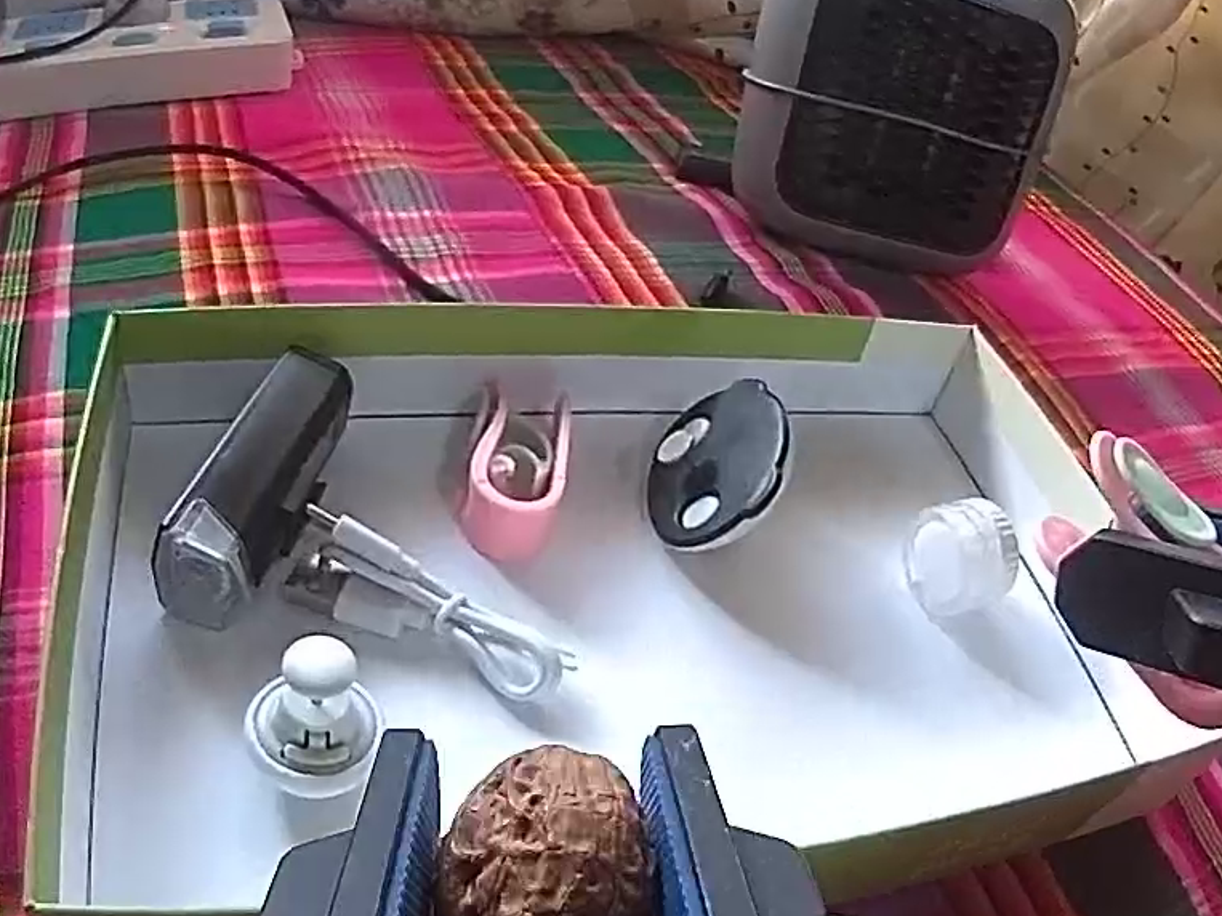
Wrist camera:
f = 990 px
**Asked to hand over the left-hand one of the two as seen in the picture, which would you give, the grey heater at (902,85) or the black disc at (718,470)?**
the black disc

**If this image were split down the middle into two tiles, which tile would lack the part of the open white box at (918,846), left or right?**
left

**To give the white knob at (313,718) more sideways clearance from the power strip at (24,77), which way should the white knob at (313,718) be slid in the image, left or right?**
right

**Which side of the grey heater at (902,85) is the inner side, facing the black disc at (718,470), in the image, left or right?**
left

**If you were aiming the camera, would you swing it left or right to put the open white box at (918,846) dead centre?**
right

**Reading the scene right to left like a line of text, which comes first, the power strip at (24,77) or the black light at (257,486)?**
the black light

